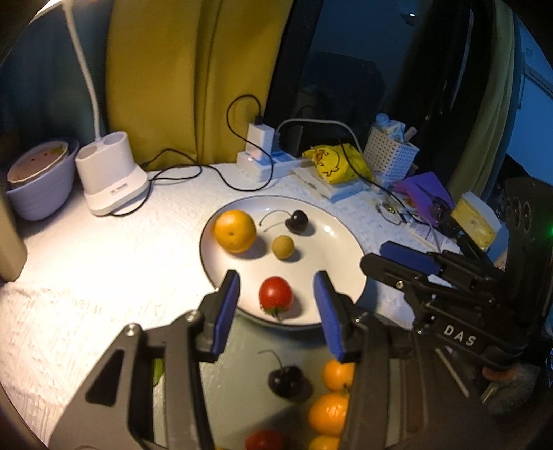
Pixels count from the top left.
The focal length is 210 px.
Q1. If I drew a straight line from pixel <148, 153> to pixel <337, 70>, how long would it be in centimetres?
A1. approx. 46.9 centimetres

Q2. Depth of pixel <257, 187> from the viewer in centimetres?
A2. approx. 33.9 centimetres

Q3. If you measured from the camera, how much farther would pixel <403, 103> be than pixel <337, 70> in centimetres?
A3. approx. 23.7 centimetres

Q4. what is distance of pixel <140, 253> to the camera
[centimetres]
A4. approx. 19.8 centimetres

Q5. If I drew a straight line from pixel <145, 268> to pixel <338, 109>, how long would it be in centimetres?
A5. approx. 57.0 centimetres

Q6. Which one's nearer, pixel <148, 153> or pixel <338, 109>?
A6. pixel <148, 153>

